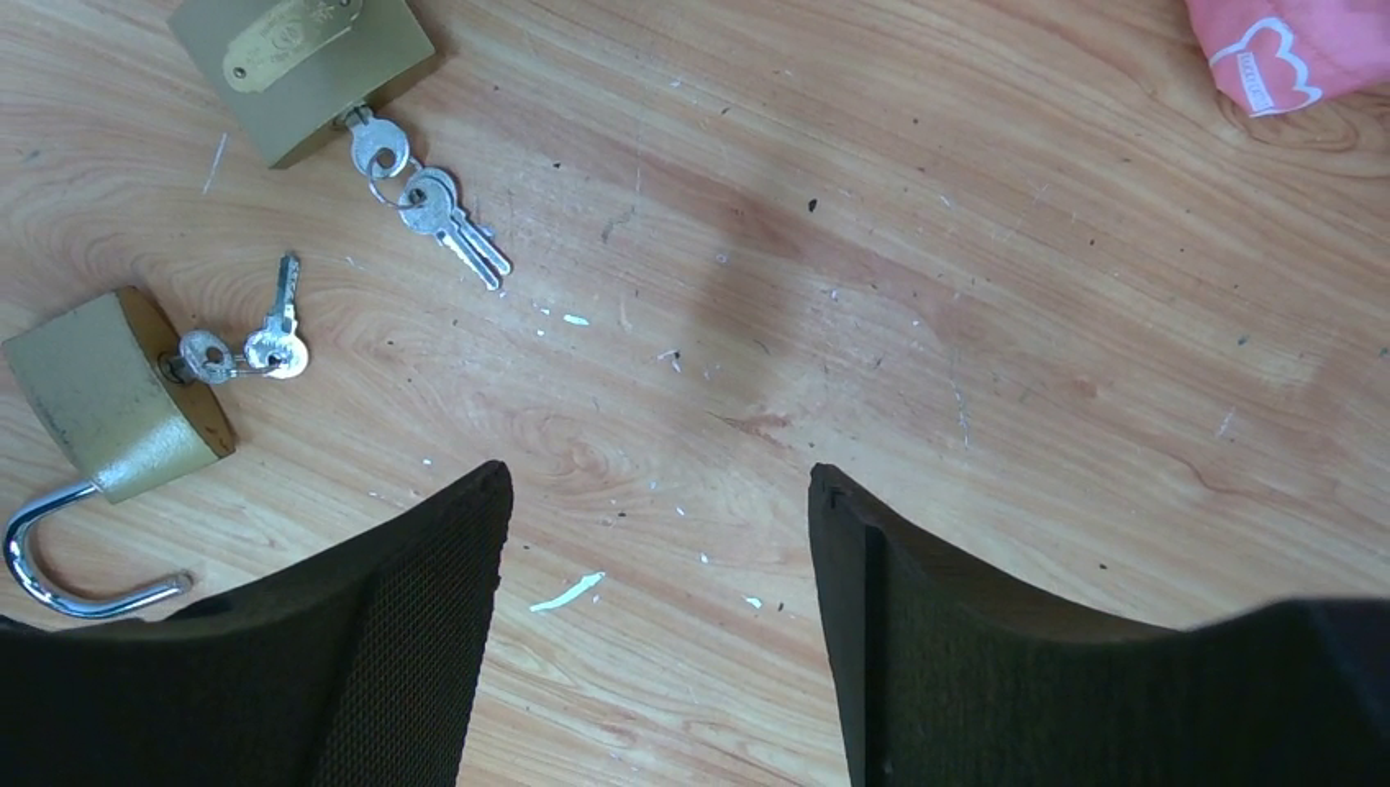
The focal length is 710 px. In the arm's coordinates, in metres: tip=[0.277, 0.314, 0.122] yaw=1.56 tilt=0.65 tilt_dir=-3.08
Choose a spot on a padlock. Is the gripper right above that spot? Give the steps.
Padlock: pixel (302, 58)
Spot straight below the gripper: (689, 383)
Error right in the image ≈ -0.124 m
Error up in the image ≈ 0.108 m
Image right, in the arm's axes = (cos(yaw), sin(yaw)) = (cos(1.56), sin(1.56)) = (0.011, 1.000)
Image up, in the arm's axes = (-sin(yaw), cos(yaw)) = (-1.000, 0.011)
Move = error right × image right + error up × image up = -0.124 × (0.011, 1.000) + 0.108 × (-1.000, 0.011) = (-0.109, -0.123) m
Goal = tip + move = (0.277, 0.314) + (-0.109, -0.123) = (0.168, 0.191) m
Distance to move = √((-0.109)² + (-0.123)²) = 0.164 m
Lined up (within 0.02 m)? 0.164 ≥ 0.02, so no
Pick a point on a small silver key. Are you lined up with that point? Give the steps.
Small silver key: pixel (379, 138)
Spot straight below the gripper: (689, 383)
Error right in the image ≈ -0.100 m
Error up in the image ≈ 0.082 m
Image right, in the arm's axes = (cos(yaw), sin(yaw)) = (cos(1.56), sin(1.56)) = (0.011, 1.000)
Image up, in the arm's axes = (-sin(yaw), cos(yaw)) = (-1.000, 0.011)
Move = error right × image right + error up × image up = -0.100 × (0.011, 1.000) + 0.082 × (-1.000, 0.011) = (-0.083, -0.099) m
Goal = tip + move = (0.277, 0.314) + (-0.083, -0.099) = (0.194, 0.215) m
Distance to move = √((-0.083)² + (-0.099)²) = 0.129 m
Lined up (within 0.02 m)? 0.129 ≥ 0.02, so no
